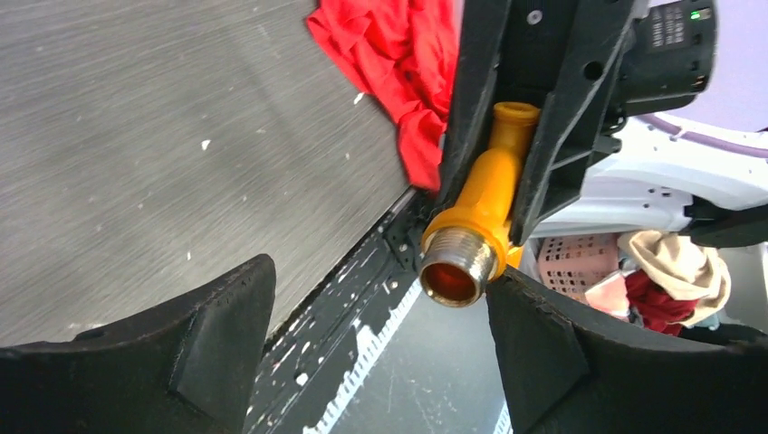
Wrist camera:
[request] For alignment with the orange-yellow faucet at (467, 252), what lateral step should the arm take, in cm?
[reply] 2.6 cm right
